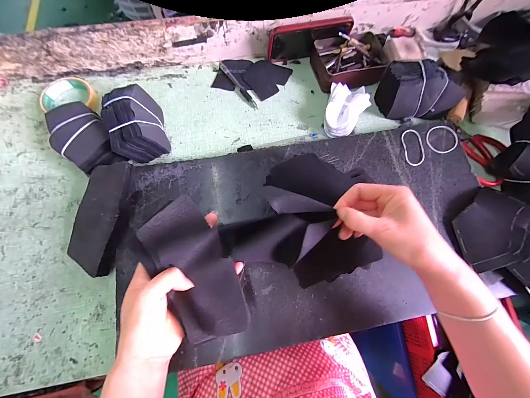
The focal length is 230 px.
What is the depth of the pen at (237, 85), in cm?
45.2
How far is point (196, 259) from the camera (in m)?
0.247
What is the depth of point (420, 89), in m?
0.384
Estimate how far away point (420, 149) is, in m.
0.395
